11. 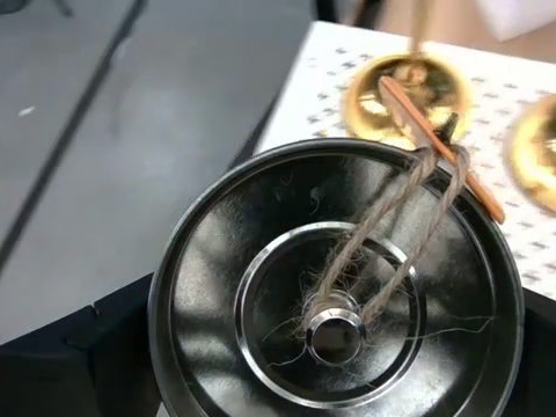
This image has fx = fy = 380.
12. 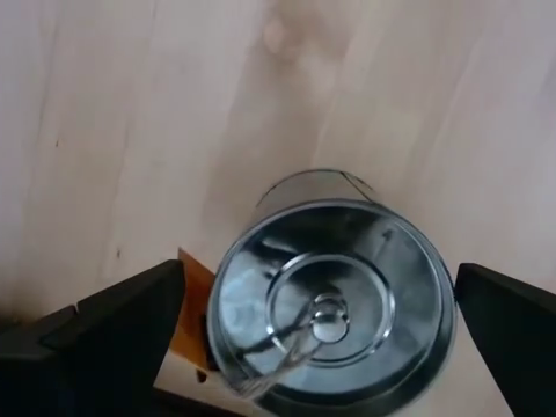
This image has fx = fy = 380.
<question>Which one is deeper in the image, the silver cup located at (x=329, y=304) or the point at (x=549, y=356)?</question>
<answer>the silver cup located at (x=329, y=304)</answer>
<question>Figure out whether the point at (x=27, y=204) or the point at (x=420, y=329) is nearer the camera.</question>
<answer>the point at (x=420, y=329)</answer>
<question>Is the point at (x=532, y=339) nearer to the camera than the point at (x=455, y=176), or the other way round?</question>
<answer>the point at (x=532, y=339)</answer>
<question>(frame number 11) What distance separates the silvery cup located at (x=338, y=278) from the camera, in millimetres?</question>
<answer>~84 millimetres</answer>
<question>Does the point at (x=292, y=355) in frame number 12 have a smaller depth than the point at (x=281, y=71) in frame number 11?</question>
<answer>yes</answer>
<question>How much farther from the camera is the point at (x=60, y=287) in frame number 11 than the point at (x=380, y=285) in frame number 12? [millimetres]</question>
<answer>1285 millimetres</answer>
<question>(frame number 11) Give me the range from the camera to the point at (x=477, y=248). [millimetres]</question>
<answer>~81 millimetres</answer>
